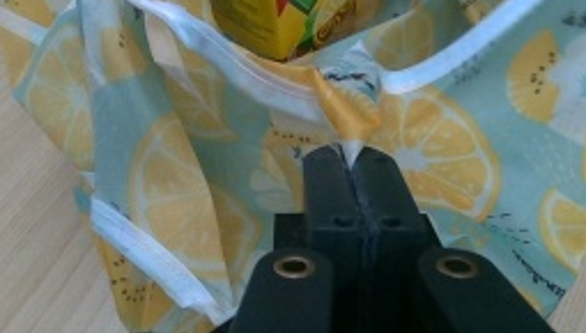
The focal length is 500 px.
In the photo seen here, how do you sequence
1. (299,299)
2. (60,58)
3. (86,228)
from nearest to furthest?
(299,299)
(60,58)
(86,228)

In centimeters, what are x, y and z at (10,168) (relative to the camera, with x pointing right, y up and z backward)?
(-13.7, -0.1, -24.1)

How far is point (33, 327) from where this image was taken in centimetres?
21.1

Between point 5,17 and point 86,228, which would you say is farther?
point 86,228

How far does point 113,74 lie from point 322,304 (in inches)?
4.24

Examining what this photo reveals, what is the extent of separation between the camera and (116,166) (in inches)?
5.85

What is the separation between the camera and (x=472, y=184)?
0.485 ft

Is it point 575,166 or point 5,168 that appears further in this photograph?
point 5,168

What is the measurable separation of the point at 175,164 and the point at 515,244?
10.1 cm

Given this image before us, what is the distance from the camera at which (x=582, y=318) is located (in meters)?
0.204

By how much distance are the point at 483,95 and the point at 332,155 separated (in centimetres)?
6.0

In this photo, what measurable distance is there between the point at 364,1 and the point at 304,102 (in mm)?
152

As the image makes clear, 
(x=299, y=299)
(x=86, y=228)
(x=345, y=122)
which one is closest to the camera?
(x=299, y=299)

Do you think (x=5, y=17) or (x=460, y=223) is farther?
(x=5, y=17)

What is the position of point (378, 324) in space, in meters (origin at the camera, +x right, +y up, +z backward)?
(0.014, -0.026, -0.084)

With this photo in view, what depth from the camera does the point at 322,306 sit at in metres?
0.065

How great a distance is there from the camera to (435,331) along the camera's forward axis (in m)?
0.066

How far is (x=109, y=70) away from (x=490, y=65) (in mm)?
113

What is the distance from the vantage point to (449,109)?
14.8 cm

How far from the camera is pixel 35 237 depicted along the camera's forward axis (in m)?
0.226

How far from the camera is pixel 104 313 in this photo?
0.694 ft

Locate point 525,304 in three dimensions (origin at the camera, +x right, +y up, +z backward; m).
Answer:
(0.030, -0.018, -0.064)
